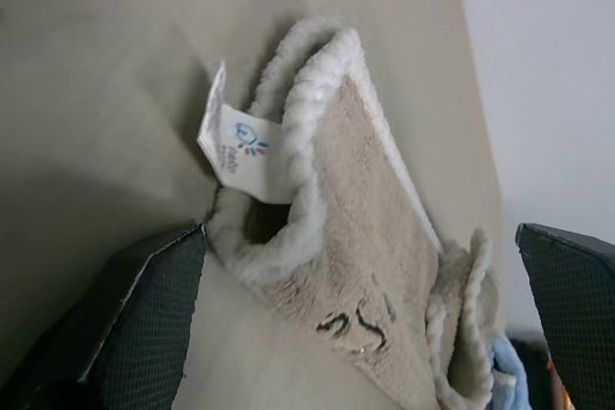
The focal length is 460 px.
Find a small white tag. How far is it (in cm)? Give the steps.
Location: (238, 141)
Edges: (206, 104), (289, 198)
Apparent span = √((289 − 206)² + (198 − 104)²) = 125 px
True span ≈ 2.8 cm
Distance from the camera = focal length × true span ÷ apparent span = 460 × 2.8 ÷ 125 = 10.3 cm
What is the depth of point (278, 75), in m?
0.121
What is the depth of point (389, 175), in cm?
18.9
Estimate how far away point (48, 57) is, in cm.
7.2
